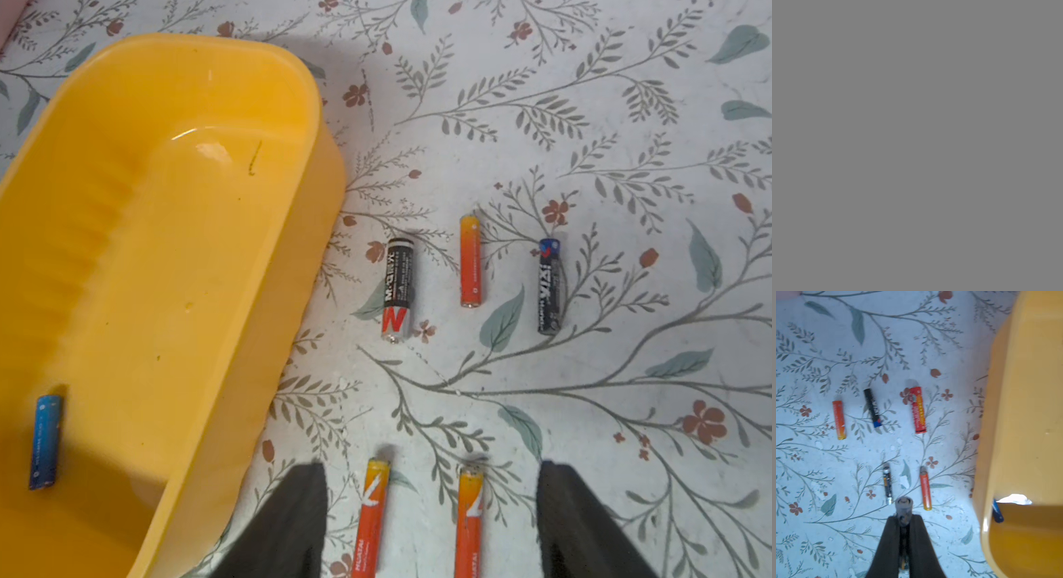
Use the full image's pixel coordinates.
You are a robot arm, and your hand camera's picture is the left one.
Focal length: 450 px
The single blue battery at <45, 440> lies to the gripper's left.
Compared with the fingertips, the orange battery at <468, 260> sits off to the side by 18 millimeters right.
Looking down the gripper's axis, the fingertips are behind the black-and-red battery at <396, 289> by 127 millimeters.
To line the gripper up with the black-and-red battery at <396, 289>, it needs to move 18 millimeters left.
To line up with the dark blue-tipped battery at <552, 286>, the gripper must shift right.
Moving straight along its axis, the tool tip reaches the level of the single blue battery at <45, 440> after 105 millimeters.
